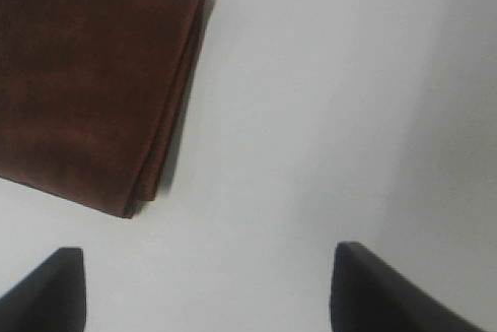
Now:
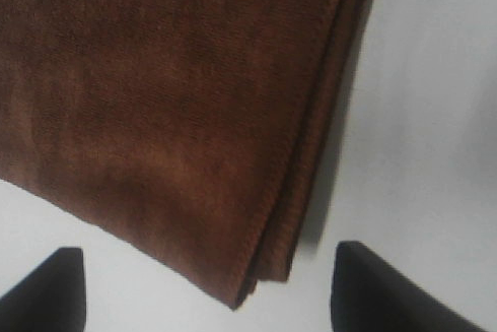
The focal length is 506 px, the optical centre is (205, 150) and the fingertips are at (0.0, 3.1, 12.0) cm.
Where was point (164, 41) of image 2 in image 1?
[86, 64]
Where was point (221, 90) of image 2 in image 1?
[119, 92]
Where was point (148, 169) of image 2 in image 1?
[67, 140]
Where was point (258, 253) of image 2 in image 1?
[137, 182]
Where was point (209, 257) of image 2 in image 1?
[107, 188]
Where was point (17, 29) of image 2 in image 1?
out of view
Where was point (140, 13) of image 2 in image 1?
[71, 48]
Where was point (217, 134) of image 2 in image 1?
[115, 116]
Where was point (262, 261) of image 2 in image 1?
[140, 187]
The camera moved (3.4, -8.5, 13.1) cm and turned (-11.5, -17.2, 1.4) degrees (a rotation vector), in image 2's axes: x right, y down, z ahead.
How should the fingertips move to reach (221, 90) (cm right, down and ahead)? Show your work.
Same point in image 1: (119, 92)
Lens distortion: small
Without the rotation = (119, 92) rotated by (11.5, 17.2, -1.4) degrees = (269, -14)
Disparity in y = -14 - 90 = -104 px
Pixels from centre = -14 - 150 = -164 px
Depth = (focal length * move down - pixels from centre * move ahead) / disparity = (506 * (-8.5) - (-164) * 13.1) / (-104) = (-4301 - (-2148.4)) / (-104) = -2152.6 / (-104) = 20.7 cm
Right of the camera = (x - centre x) * depth / focal length = (221 - 205) * 20.7 / 506 = 0.7 cm
Down from the camera = (y - centre y) * depth / focal length = (90 - 150) * 20.7 / 506 = -2.5 cm
Offset = (right, down, depth) - fingertips = (0.7, -2.5, 20.7) - (0.0, 3.1, 12.0) = (0.7, -5.6, 8.7) cm
Between the fingers? no
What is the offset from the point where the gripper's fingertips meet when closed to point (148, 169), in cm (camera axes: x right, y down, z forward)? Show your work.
Same point in image 1: (67, 140)
Lens distortion: small
Without the rotation = (67, 140) rotated by (11.5, 17.2, -1.4) degrees = (220, 40)
Disparity in y = 40 - 169 = -129 px
Pixels from centre = 40 - 150 = -110 px
Depth = (focal length * move down - pixels from centre * move ahead) / disparity = (506 * (-8.5) - (-110) * 13.1) / (-129) = (-4301 - (-1441)) / (-129) = -2860 / (-129) = 22.2 cm
Right of the camera = (x - centre x) * depth / focal length = (148 - 205) * 22.2 / 506 = -2.5 cm
Down from the camera = (y - centre y) * depth / focal length = (169 - 150) * 22.2 / 506 = 0.8 cm
Offset = (right, down, depth) - fingertips = (-2.5, 0.8, 22.2) - (0.0, 3.1, 12.0) = (-2.5, -2.3, 10.2) cm
Between the fingers? no
